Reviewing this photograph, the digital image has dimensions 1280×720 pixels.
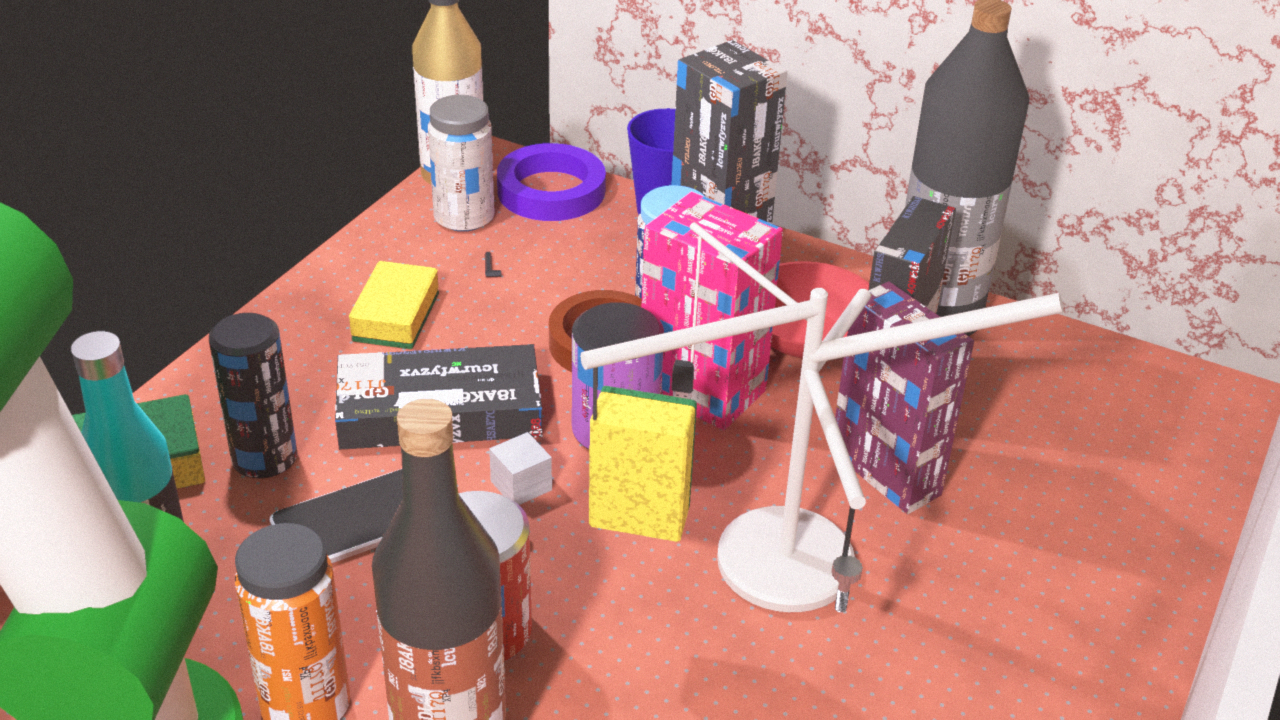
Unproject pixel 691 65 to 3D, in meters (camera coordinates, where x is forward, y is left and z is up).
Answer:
(1.362, -0.046, 0.263)

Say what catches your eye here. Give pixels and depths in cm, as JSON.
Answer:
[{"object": "block", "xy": [521, 469], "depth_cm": 119.7}]

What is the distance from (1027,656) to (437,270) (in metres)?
0.665

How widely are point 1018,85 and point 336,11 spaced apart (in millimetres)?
2671

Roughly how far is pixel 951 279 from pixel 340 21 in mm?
2563

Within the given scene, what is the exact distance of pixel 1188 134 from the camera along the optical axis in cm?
148.1

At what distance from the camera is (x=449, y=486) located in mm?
862

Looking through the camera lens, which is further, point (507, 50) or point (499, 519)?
point (507, 50)

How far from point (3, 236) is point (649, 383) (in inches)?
21.85

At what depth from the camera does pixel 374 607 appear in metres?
1.128

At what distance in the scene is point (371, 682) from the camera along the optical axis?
107.4 cm

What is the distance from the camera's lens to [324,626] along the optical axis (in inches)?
38.57

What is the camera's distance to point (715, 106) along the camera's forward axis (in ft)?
4.442

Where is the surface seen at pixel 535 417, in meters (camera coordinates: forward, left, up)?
(1.265, 0.087, -0.048)

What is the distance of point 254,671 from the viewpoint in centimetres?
100.6

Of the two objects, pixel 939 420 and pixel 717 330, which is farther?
pixel 939 420

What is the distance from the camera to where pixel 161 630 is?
35.25 inches

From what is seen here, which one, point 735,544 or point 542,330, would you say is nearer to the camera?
point 735,544
